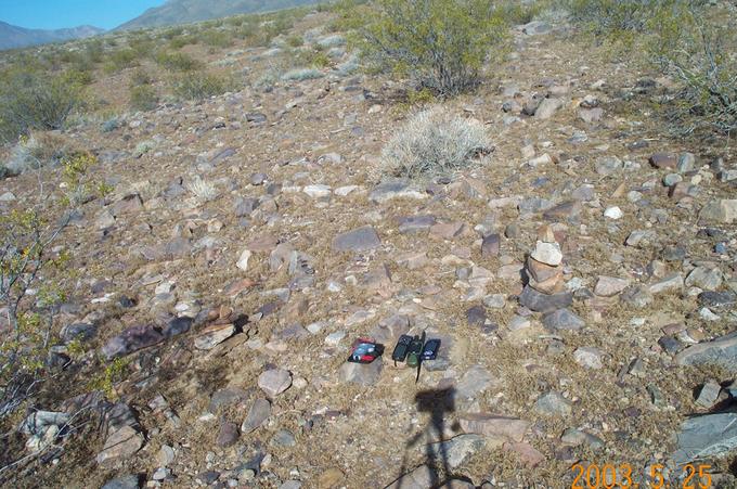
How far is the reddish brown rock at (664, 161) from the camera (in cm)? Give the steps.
Edges: (648, 160), (677, 160)
Actual size ≈ 29.7 cm
Size in pixels = 677 − 648 = 29 px
Focal length ≈ 510 px
Distance = focal length × actual size ÷ size in pixels = 510 × 29.7 ÷ 29 = 522.3 cm
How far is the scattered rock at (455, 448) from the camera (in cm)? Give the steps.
Edges: (434, 457), (484, 441)
Actual size ≈ 28.6 cm
Size in pixels = √((484 − 434)² + (457 − 441)²) = 52 px
Distance = focal length × actual size ÷ size in pixels = 510 × 28.6 ÷ 52 = 280.5 cm
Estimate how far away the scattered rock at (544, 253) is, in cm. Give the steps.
Edges: (529, 253), (562, 254)
Actual size ≈ 25.3 cm
Size in pixels = √((562 − 529)² + (254 − 253)²) = 33 px
Distance = focal length × actual size ÷ size in pixels = 510 × 25.3 ÷ 33 = 391.0 cm
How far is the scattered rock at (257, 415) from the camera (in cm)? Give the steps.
Edges: (266, 398), (248, 432)
Actual size ≈ 24.0 cm
Size in pixels = √((266 − 248)² + (432 − 398)²) = 38 px
Distance = focal length × actual size ÷ size in pixels = 510 × 24.0 ÷ 38 = 322.1 cm
